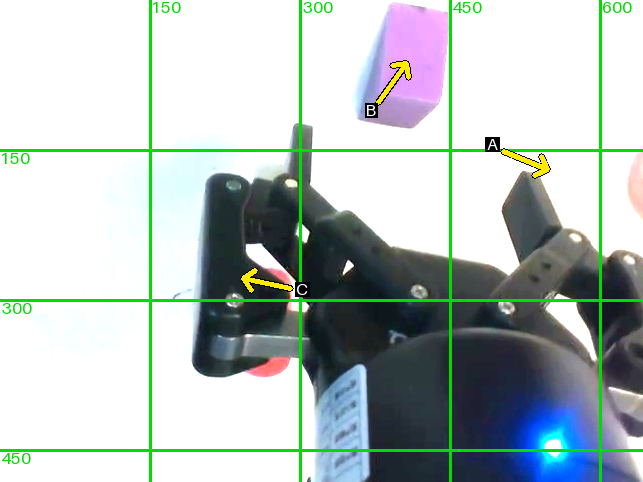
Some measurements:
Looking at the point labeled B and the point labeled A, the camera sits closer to the point labeled B.
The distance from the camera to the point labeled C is 0.151 meters.
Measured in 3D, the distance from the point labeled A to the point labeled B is 0.110 meters.
